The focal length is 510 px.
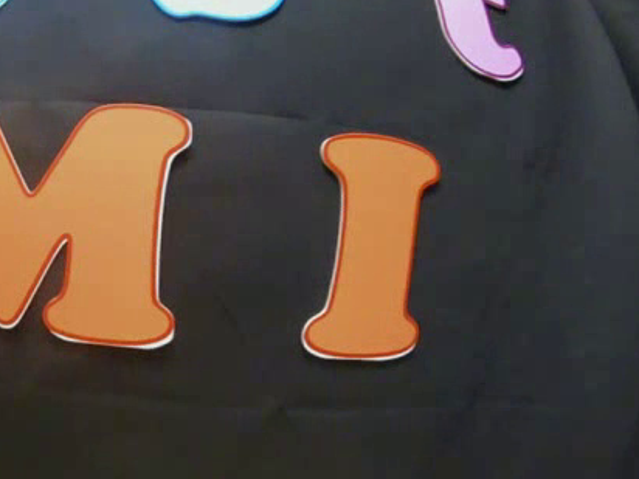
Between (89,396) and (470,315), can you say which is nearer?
(89,396)

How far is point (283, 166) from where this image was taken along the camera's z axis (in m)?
0.59

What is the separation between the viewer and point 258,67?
0.60 meters

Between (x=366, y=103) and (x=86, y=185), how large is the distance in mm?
374

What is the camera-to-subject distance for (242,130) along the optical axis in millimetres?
580

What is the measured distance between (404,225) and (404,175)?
7.0 cm

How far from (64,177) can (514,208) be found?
61.1 centimetres

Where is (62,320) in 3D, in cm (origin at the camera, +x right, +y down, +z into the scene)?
(-28.1, 10.2, 49.1)

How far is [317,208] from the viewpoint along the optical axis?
0.60 meters

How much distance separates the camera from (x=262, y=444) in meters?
0.57

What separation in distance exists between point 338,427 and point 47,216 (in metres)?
0.46

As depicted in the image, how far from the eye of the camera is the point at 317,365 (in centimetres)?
59.3

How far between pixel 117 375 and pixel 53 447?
0.14 meters

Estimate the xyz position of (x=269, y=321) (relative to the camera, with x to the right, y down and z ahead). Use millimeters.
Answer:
(-57, 107, 574)

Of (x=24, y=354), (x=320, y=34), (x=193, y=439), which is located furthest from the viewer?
(x=320, y=34)

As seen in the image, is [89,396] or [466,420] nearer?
[89,396]

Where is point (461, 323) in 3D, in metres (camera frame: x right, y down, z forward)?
(0.202, 0.118, 0.664)

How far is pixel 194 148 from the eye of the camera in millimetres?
558

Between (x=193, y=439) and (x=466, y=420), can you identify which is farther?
(x=466, y=420)

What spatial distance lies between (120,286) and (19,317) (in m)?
0.13

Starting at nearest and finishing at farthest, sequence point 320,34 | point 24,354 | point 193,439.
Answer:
point 24,354 < point 193,439 < point 320,34

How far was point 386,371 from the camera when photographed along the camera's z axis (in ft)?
2.05

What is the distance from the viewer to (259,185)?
58.0 centimetres
